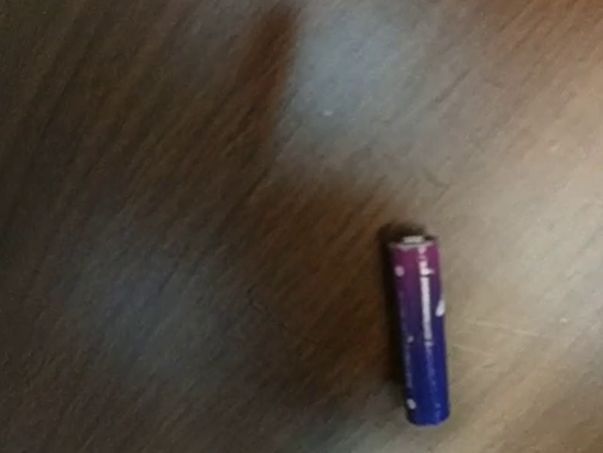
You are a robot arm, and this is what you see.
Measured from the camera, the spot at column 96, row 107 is 0.11 metres away.
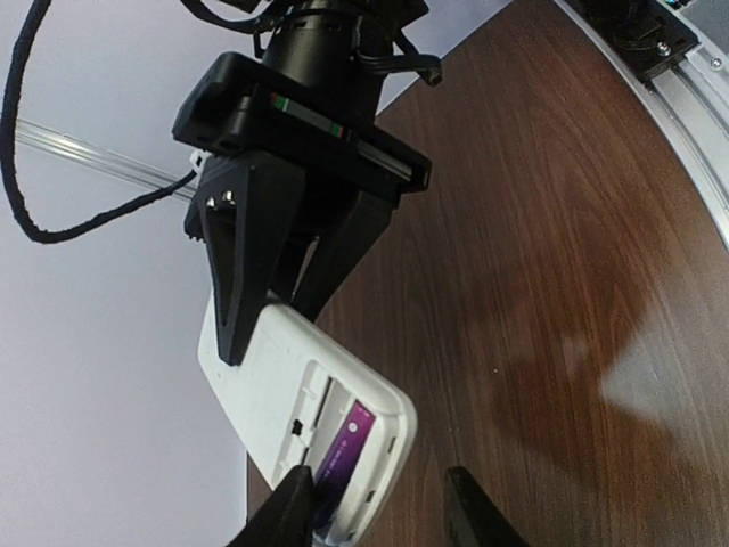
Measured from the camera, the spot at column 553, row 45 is 0.32 metres away.
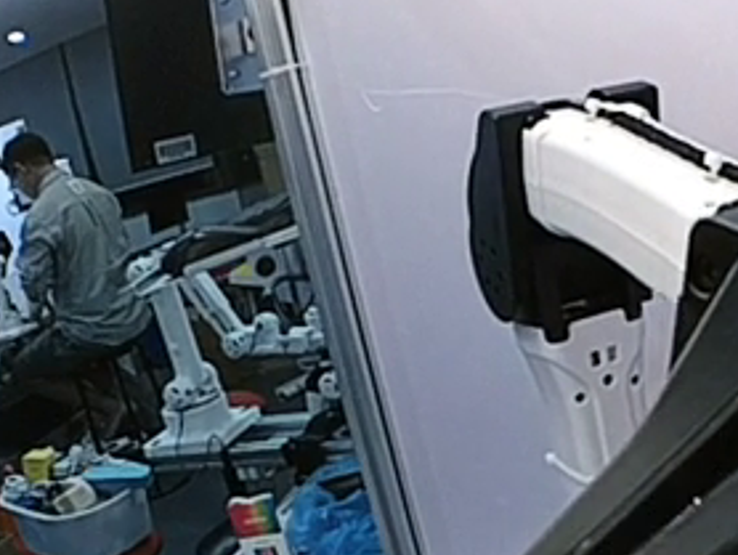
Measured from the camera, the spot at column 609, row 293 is 0.47 metres away.
